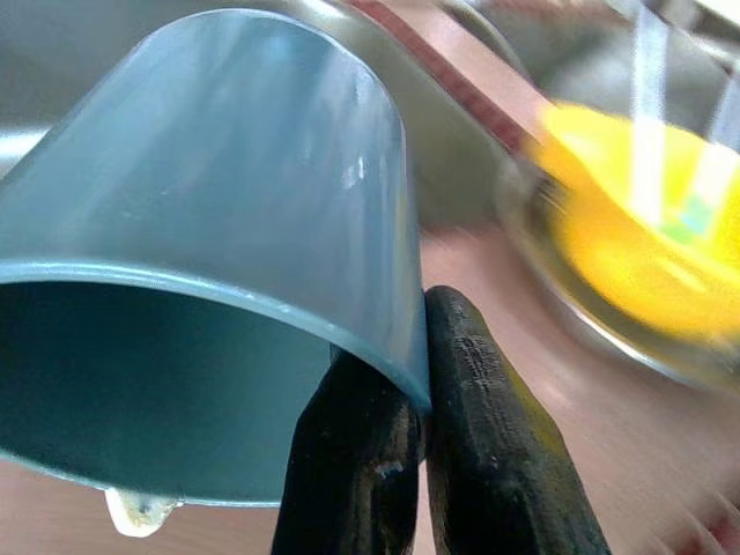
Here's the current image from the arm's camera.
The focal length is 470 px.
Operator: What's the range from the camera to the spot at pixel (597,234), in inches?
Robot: 7.5
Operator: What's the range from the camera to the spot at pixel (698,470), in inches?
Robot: 7.1
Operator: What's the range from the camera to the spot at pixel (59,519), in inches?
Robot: 4.0
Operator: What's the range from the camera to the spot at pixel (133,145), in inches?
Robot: 2.6
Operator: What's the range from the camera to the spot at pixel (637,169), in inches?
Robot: 8.7
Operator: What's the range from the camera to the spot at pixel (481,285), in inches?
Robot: 8.5
